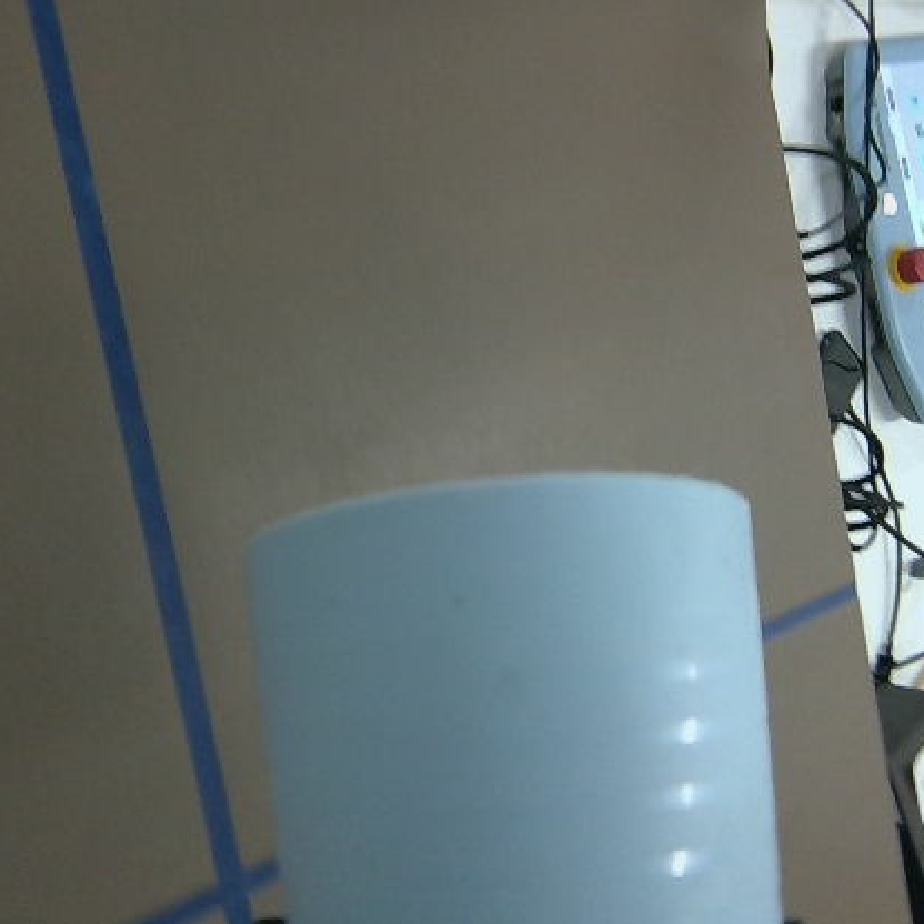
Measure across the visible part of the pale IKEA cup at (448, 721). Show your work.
Real span: about 6.3 cm
Opposite edges: (268, 735), (764, 699)
Apparent span = sqrt((764 - 268)^2 + (735 - 699)^2) = 497 px
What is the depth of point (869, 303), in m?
0.782
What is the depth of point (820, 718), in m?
0.584
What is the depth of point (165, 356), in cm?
38.1
